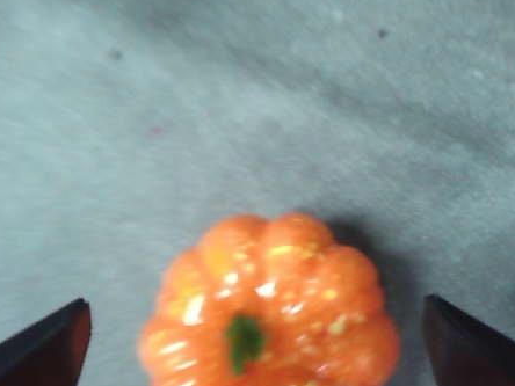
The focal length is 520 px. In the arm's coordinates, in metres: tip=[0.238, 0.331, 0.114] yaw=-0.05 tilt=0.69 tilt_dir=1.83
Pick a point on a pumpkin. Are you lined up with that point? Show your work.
Pumpkin: at (269, 339)
Where the gripper would land if lowered straight down: (285, 319)
Offset right in the picture ≈ -0.005 m
Offset up in the picture ≈ -0.005 m
Picture right, in the arm's axes = (cos(yaw), sin(yaw)) = (cos(-0.05), sin(-0.05)) = (0.999, -0.050)
Picture up, in the arm's axes = (-sin(yaw), cos(yaw)) = (0.050, 0.999)
Move = offset right × picture right + offset up × picture up = -0.005 × (0.999, -0.050) + (-0.005) × (0.050, 0.999) = (-0.005, -0.005) m
Goal = tip + move = (0.238, 0.331) + (-0.005, -0.005) = (0.233, 0.326) m
Distance to move = √((-0.005)² + (-0.005)²) = 0.007 m
Lined up (within 0.02 m)? 0.007 < 0.02, so yes
